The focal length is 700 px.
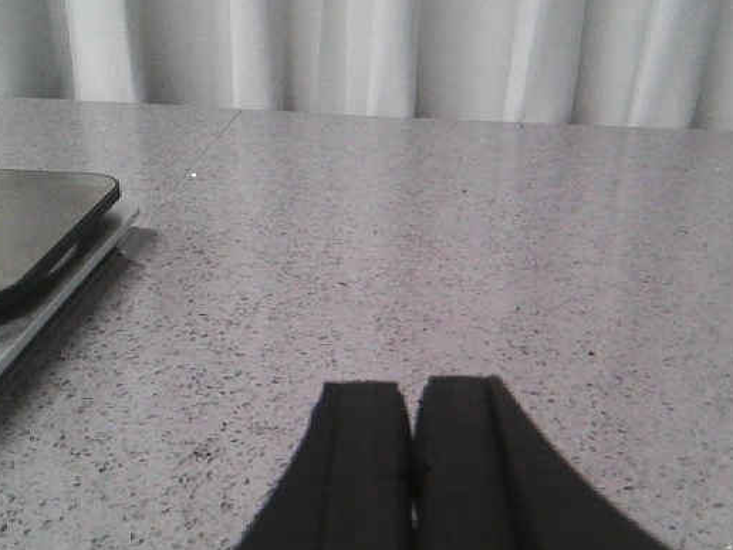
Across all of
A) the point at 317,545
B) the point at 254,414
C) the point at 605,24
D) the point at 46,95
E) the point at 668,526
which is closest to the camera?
the point at 317,545

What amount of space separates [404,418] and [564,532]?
0.102 ft

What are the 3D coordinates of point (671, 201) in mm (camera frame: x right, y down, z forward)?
(216, -52, 488)

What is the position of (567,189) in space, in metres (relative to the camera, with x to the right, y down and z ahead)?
(0.147, -0.062, 0.503)

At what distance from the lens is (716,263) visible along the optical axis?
39.5cm

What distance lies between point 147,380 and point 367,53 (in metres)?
0.480

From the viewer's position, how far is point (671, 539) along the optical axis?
21.8cm

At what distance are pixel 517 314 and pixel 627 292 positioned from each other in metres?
0.068

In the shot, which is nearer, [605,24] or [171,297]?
[171,297]

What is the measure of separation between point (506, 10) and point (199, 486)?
565 mm

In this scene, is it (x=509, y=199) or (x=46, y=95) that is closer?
(x=509, y=199)

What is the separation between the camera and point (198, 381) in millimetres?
283

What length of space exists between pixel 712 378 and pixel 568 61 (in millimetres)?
456

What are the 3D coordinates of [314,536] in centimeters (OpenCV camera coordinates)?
(-0.5, 2.6, 7.2)

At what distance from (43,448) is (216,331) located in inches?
3.43

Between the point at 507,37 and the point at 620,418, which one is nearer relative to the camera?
the point at 620,418

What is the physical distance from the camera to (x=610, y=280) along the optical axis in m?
0.373

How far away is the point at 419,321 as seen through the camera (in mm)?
328

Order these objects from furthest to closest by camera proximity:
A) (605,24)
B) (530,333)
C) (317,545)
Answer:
(605,24) → (530,333) → (317,545)

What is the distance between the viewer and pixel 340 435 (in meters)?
0.093

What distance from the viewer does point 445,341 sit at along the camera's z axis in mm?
313

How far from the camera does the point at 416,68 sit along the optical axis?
2.244 feet

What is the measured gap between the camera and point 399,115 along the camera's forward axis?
2.245ft
